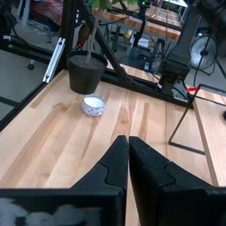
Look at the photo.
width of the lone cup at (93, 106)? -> The breadth of the lone cup at (93, 106) is about 0.059 m.
